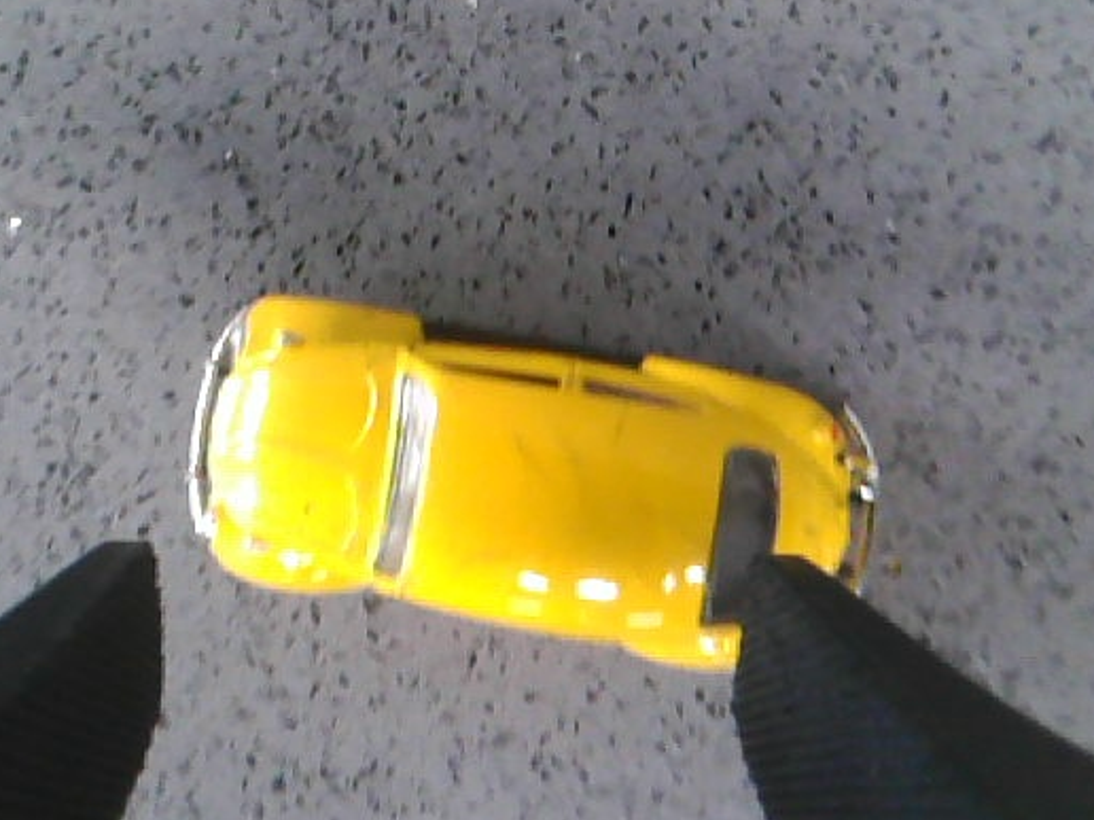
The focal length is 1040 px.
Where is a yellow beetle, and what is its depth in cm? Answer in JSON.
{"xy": [533, 490], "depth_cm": 15.0}
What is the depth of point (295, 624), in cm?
19.4
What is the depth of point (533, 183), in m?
0.186
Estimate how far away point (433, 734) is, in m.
0.191
